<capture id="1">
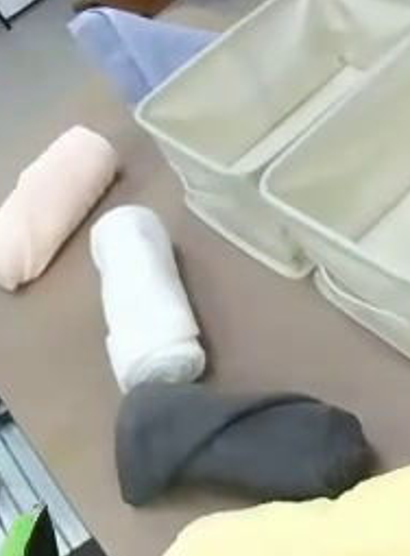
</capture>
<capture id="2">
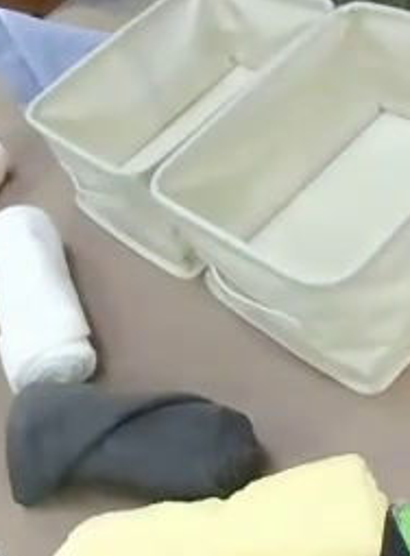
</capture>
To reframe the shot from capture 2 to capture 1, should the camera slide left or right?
Left.
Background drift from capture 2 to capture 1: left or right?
Right.
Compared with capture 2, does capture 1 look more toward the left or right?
Left.
